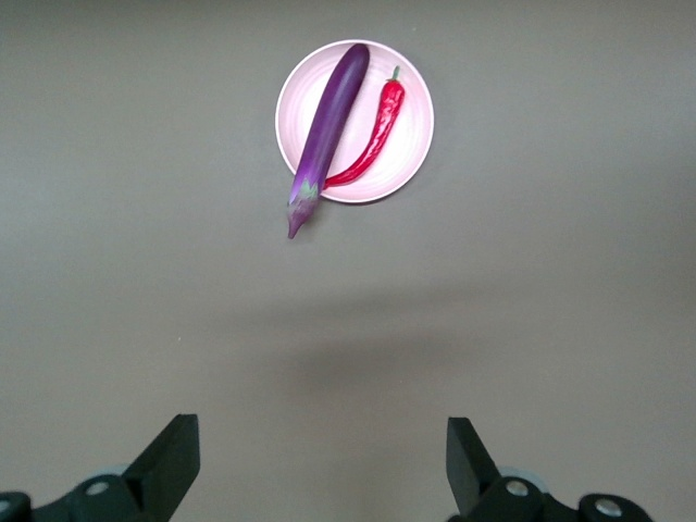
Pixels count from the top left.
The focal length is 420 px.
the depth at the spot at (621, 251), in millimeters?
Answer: 559 mm
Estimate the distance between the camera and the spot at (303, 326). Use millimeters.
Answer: 582 mm
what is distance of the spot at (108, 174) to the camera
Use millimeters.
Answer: 564 mm
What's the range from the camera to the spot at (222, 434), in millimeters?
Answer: 605 mm
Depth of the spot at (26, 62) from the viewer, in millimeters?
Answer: 549 mm
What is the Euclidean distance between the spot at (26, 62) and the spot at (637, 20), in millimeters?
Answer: 785 mm
